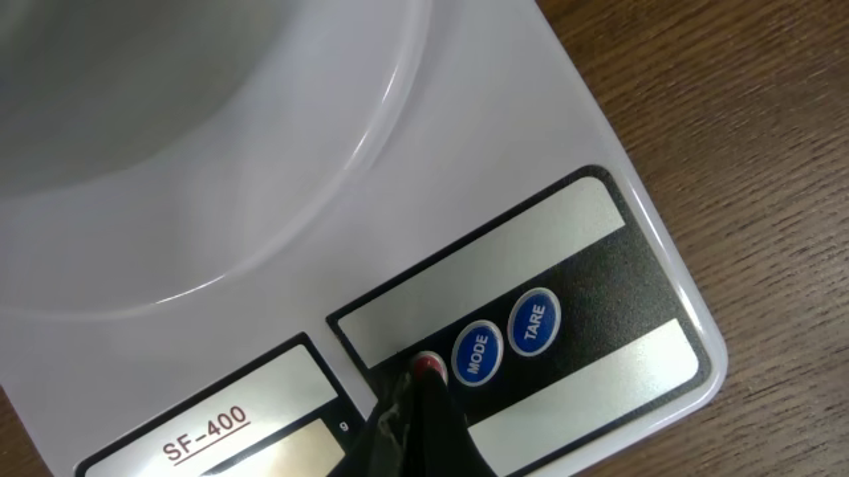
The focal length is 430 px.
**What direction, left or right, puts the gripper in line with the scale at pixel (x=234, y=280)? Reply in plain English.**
The scale at pixel (x=234, y=280) is positioned to the gripper's left.

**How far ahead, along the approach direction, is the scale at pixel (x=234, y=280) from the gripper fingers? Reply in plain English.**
Projected onto the approach axis, the distance from the fingertips to the scale at pixel (x=234, y=280) comes to 1.1 cm.

